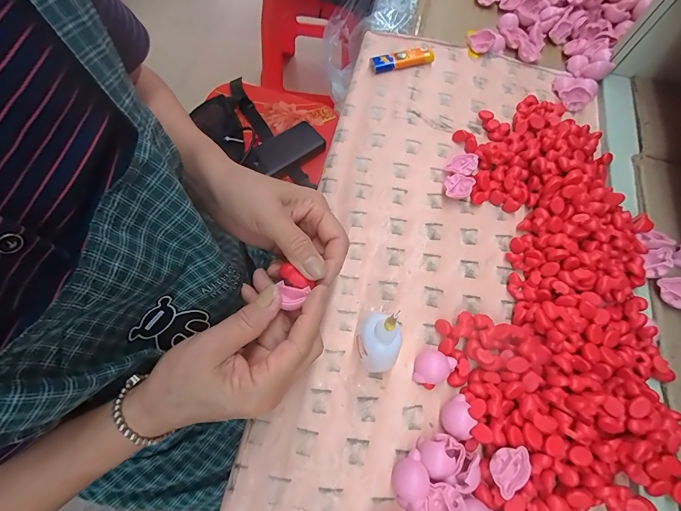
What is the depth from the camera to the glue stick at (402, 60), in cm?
44.5
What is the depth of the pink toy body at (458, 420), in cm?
28.6
